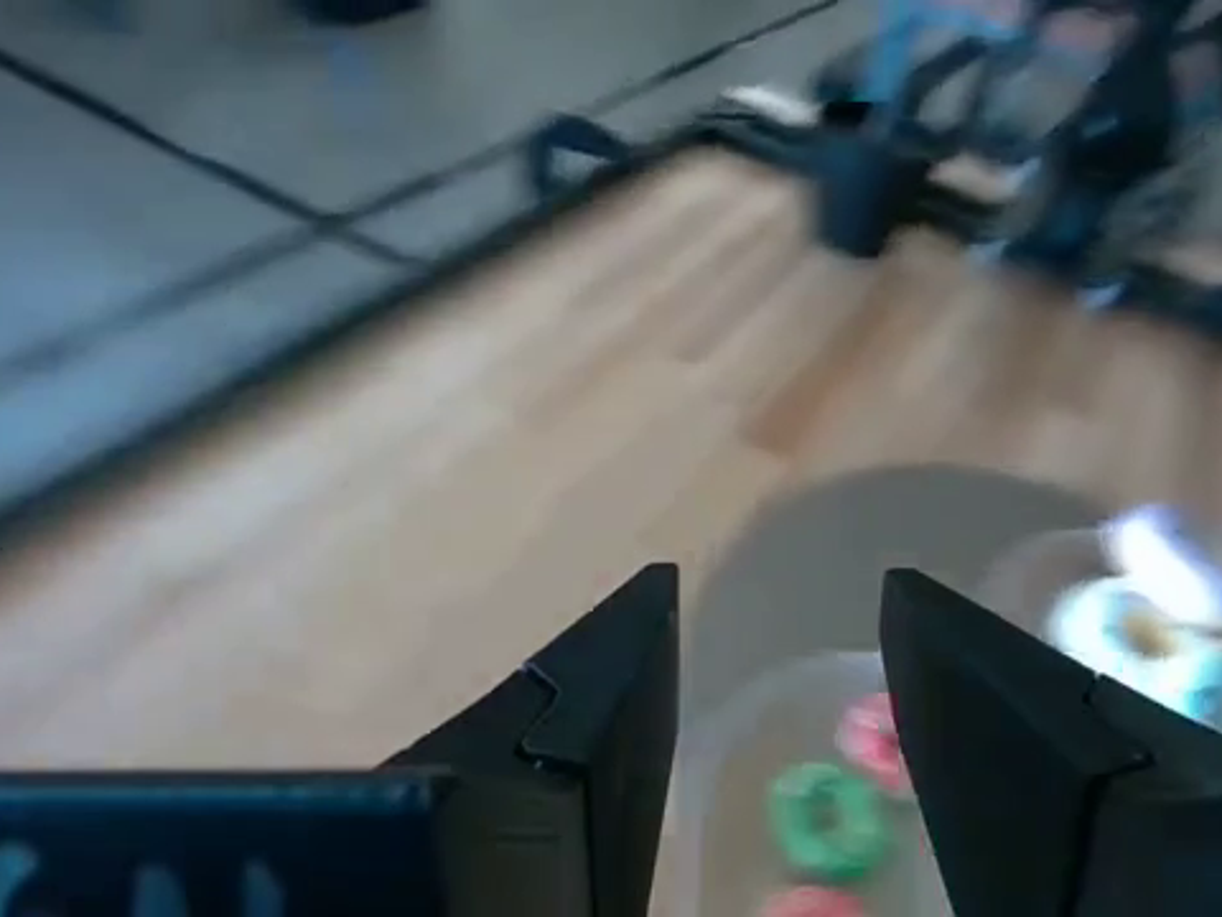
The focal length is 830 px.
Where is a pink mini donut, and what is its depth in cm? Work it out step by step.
Location: (864, 737)
Endpoints: (858, 701), (878, 785)
Span in the image = √((878 − 858)² + (785 − 701)²) = 86 px
Actual span ≈ 3.7 cm
Depth = focal length × actual span ÷ span in the image = 830 × 3.7 ÷ 86 = 35.7 cm
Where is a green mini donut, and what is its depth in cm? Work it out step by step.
Location: (826, 811)
Endpoints: (775, 834), (883, 811)
Span in the image = √((883 − 775)² + (834 − 811)²) = 110 px
Actual span ≈ 4.6 cm
Depth = focal length × actual span ÷ span in the image = 830 × 4.6 ÷ 110 = 34.7 cm
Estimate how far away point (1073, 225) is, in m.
0.721
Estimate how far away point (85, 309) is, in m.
1.935
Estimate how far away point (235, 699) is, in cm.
36.3
